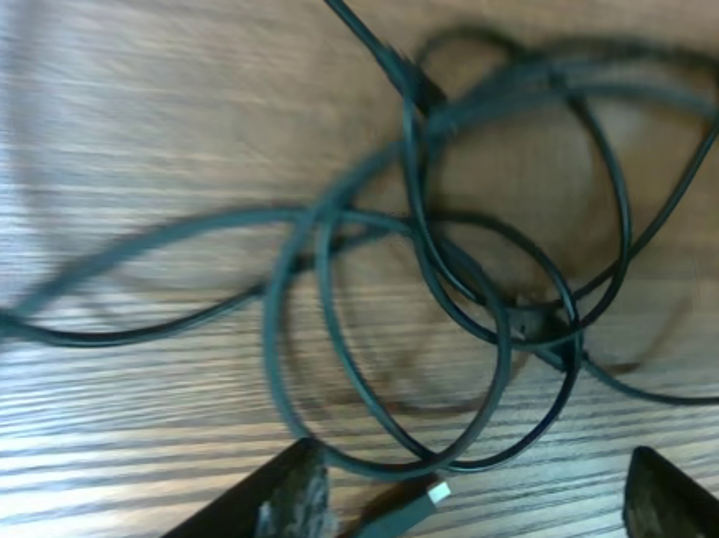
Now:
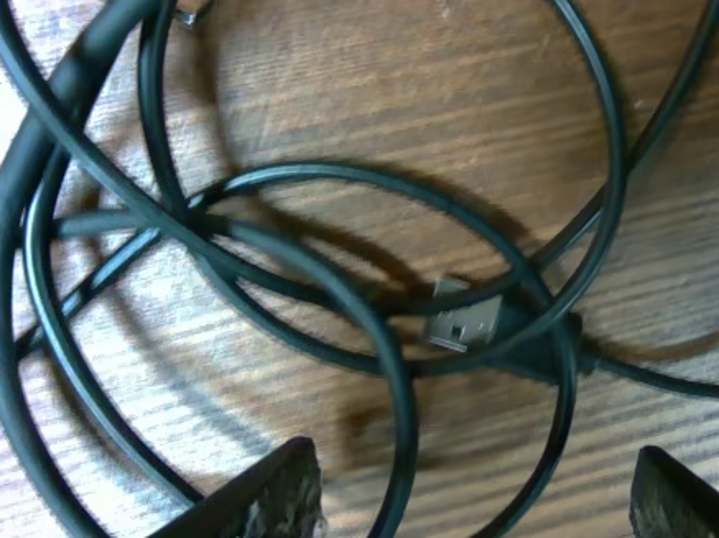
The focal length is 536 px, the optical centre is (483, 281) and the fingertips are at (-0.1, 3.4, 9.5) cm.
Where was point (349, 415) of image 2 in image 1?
[442, 367]
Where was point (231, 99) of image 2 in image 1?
[447, 171]
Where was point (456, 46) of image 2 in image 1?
[558, 175]
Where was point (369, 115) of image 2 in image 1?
[508, 198]
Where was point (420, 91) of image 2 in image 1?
[535, 193]
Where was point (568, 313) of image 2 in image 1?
[580, 332]
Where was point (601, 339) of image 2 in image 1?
[587, 352]
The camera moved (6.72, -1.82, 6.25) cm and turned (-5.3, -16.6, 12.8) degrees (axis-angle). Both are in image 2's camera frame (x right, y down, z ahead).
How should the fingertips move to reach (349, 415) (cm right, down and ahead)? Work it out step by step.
In image 1: (442, 367)
Lens distortion: small
Without the rotation = (442, 367) rotated by (5.3, 16.6, -12.8) degrees = (613, 308)
Shift in x = 613 - 349 = 264 px
Pixels from centre = 613 - 483 = 130 px
Depth = (focal length * move right - pixels from centre * move ahead) / shift = (536 * 6.72 - 130 * 6.25) / 264 = (3601.92 - 812.5) / 264 = 2789.42 / 264 = 10.6 cm
Right of the camera = (x - centre x) * depth / focal length = (349 - 483) * 10.6 / 536 = -2.6 cm
Down from the camera = (y - centre y) * depth / focal length = (415 - 281) * 10.6 / 536 = 2.6 cm
From the fingertips = (right, down, depth) - fingertips = (-2.6, 2.6, 10.6) - (-0.1, 3.4, 9.5) = (-2.5, -0.8, 1.1) cm
Between the fingers? maybe
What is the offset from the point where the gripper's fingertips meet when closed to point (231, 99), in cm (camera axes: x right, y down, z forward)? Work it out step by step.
In image 1: (447, 171)
Lens distortion: small
Without the rotation = (447, 171) rotated by (5.3, 16.6, -12.8) degrees = (574, 109)
Shift in x = 574 - 231 = 343 px
Pixels from centre = 574 - 483 = 91 px
Depth = (focal length * move right - pixels from centre * move ahead) / shift = (536 * 6.72 - 91 * 6.25) / 343 = (3601.92 - 568.75) / 343 = 3033.17 / 343 = 8.8 cm
Right of the camera = (x - centre x) * depth / focal length = (231 - 483) * 8.8 / 536 = -4.1 cm
Down from the camera = (y - centre y) * depth / focal length = (99 - 281) * 8.8 / 536 = -3.0 cm
From the fingertips = (right, down, depth) - fingertips = (-4.1, -3.0, 8.8) - (-0.1, 3.4, 9.5) = (-4.0, -6.4, -0.7) cm
Between the fingers? no
